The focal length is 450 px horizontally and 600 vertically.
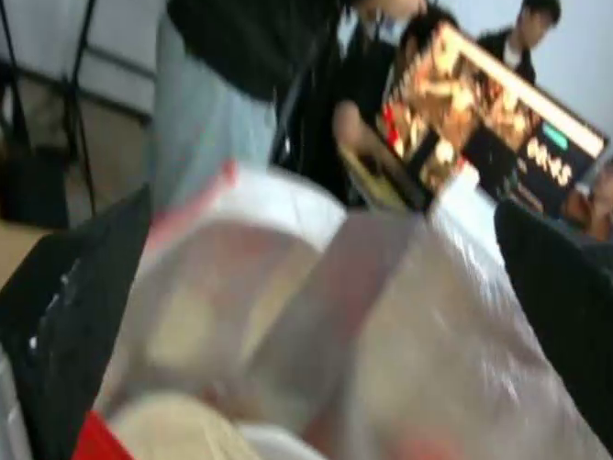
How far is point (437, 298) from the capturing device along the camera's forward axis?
39.6cm

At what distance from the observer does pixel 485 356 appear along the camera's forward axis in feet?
1.204

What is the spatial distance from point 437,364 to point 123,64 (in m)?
2.705

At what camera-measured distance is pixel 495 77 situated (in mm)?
1370

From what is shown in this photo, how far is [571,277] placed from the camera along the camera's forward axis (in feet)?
0.330

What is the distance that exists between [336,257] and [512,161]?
1.092m

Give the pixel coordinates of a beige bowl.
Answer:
(193, 452)

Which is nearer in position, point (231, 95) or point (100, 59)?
point (231, 95)

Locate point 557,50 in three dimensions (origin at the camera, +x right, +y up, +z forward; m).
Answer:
(2.039, 1.101, 3.673)

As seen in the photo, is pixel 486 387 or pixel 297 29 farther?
pixel 297 29

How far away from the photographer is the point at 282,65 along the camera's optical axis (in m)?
1.032

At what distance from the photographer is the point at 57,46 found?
8.262 feet

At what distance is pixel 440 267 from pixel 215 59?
736 mm

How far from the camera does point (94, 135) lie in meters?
2.397

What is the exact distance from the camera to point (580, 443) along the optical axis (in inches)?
12.17

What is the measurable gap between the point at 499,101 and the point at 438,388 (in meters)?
1.129

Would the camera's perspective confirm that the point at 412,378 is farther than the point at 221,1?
No

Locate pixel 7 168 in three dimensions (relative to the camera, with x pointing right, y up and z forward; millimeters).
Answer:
(-1122, 173, 1610)
